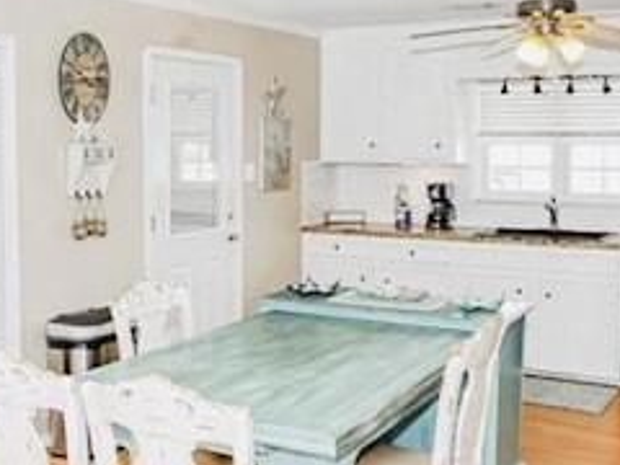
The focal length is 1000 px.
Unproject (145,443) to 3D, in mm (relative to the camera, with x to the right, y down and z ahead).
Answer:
(-391, 500, 2346)

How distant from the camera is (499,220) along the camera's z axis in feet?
23.8

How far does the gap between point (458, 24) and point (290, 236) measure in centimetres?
186

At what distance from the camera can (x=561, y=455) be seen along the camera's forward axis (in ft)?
16.6

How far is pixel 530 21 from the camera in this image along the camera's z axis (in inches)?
180

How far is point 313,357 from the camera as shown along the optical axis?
3.49 m

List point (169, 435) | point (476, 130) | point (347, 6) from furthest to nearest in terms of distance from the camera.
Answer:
point (476, 130), point (347, 6), point (169, 435)

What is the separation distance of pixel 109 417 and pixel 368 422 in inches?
31.4

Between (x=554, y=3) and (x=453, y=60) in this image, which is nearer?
(x=554, y=3)

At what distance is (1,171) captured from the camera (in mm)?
4525

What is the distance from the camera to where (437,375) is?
11.0ft

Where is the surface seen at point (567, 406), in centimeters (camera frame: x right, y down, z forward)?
(147, 101, 596)

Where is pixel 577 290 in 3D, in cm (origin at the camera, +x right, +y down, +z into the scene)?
(167, 37, 649)

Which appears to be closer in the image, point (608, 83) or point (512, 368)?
point (512, 368)

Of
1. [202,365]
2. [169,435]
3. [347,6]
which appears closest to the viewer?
[169,435]

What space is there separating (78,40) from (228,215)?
181cm

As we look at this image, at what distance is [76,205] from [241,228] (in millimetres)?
1716

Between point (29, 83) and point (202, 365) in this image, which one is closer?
point (202, 365)

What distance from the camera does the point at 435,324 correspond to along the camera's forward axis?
3.94 m

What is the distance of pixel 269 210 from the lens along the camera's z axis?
6893 millimetres

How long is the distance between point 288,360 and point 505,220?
4.09 m

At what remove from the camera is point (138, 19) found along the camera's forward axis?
5371 millimetres

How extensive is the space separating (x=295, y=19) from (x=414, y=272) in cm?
190
